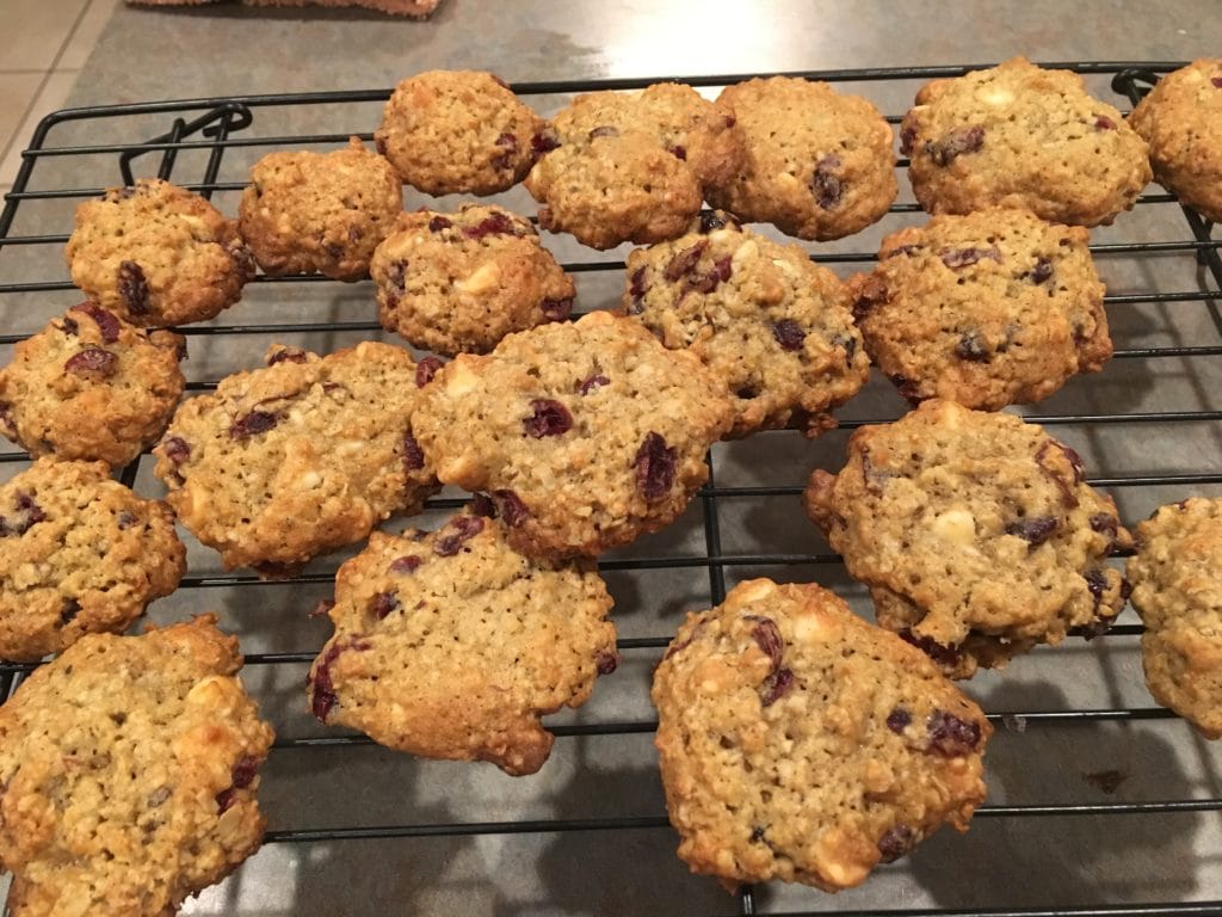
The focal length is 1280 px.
**Question:** How far does the oatmeal cookie @ (809, 742) lie from the point of view of this shot? No need to be exact.
**Answer:** 25 cm

**Question:** How far does pixel (1191, 124) lie from the point of view of this shot? No need to be exact.
**Answer:** 34 cm

**Question:** How far does pixel (28, 755) lie from the point of view of this shot? No need to be exact.
**Answer:** 26 cm

